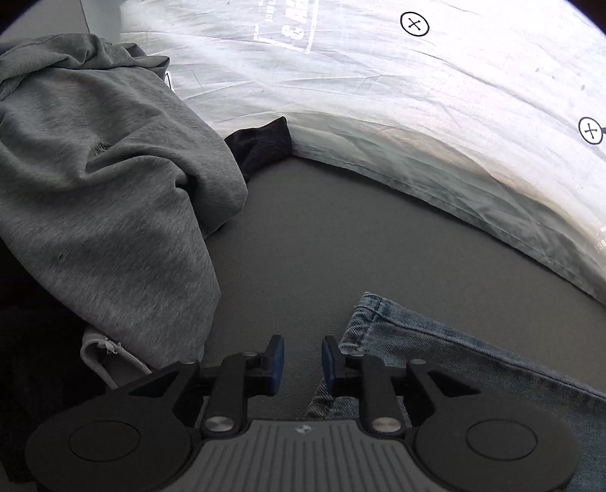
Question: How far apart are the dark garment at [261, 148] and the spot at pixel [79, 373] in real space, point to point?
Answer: 34 cm

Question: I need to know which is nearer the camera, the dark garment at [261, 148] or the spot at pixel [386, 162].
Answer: the spot at pixel [386, 162]

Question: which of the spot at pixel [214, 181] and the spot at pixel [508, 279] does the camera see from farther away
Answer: the spot at pixel [508, 279]

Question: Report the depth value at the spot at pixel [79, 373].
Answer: 14 cm

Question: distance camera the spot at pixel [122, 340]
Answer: 13 cm

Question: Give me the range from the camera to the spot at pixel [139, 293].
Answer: 15 cm

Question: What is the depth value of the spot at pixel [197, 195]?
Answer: 18 cm

